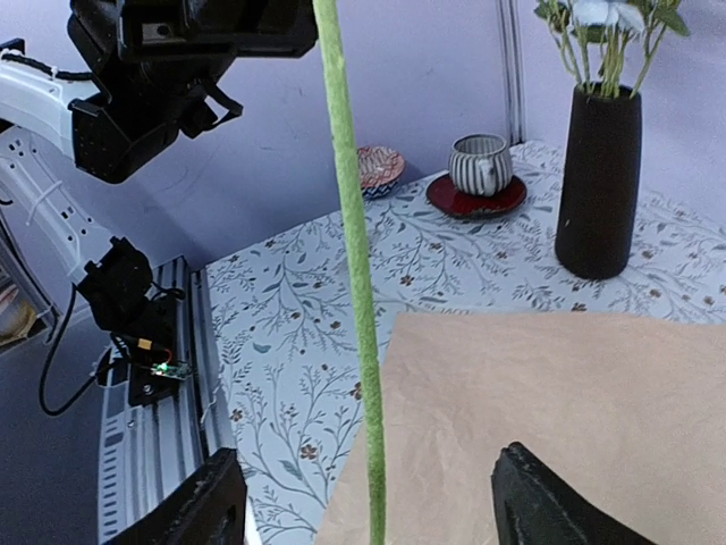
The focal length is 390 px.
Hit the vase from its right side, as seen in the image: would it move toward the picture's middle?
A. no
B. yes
B
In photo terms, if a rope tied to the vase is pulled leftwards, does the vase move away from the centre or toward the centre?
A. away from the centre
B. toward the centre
B
